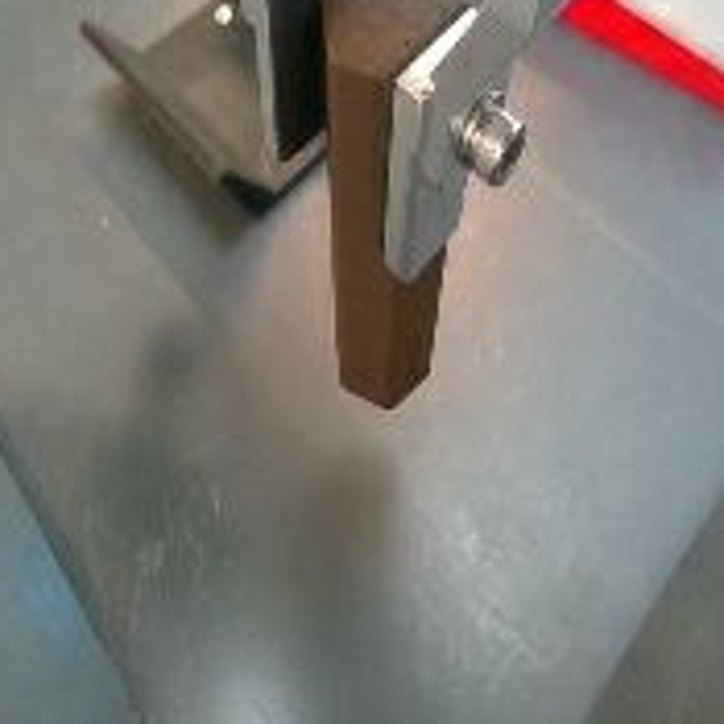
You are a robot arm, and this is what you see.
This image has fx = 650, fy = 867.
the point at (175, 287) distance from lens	11.6 in
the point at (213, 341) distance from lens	11.1 in
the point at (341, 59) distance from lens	4.8 in
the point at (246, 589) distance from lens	9.4 in
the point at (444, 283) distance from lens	11.6 in
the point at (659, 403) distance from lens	10.6 in
